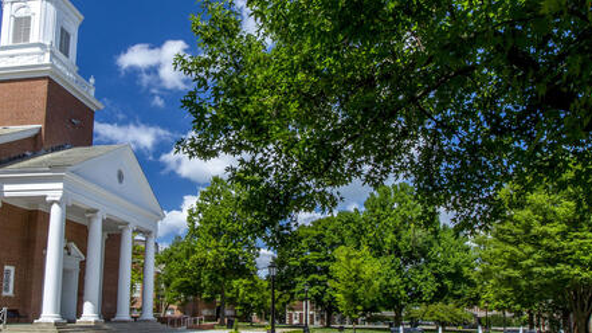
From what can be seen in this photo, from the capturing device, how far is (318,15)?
7.41m

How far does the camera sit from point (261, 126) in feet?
29.2

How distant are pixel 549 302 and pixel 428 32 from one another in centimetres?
4730

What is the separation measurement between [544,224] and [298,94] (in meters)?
25.9

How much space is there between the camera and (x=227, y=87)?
362 inches

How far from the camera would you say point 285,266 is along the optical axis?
49.4 m

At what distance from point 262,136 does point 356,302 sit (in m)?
21.1

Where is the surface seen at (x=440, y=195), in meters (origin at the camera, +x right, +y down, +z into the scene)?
(2.49, 0.50, 9.42)

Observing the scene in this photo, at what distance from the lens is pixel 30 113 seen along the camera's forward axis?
30.0m

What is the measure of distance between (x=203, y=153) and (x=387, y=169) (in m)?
3.44

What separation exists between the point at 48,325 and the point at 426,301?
103 feet

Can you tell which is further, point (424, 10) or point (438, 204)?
point (438, 204)

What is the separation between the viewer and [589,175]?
23.2 feet

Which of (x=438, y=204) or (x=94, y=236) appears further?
(x=94, y=236)

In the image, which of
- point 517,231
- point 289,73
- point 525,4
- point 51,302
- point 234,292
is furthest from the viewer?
point 234,292

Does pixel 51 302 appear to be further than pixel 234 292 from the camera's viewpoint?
No

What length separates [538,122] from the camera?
22.5 ft

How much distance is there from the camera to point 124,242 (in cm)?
3178

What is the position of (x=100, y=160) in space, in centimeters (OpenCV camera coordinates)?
(-1038, -32, 2804)

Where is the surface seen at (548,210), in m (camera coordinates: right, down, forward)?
(13.53, 2.36, 29.72)

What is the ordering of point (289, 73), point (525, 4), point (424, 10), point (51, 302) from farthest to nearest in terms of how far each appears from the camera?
1. point (51, 302)
2. point (289, 73)
3. point (424, 10)
4. point (525, 4)

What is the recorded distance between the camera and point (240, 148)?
31.7 feet

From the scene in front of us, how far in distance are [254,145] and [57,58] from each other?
1066 inches
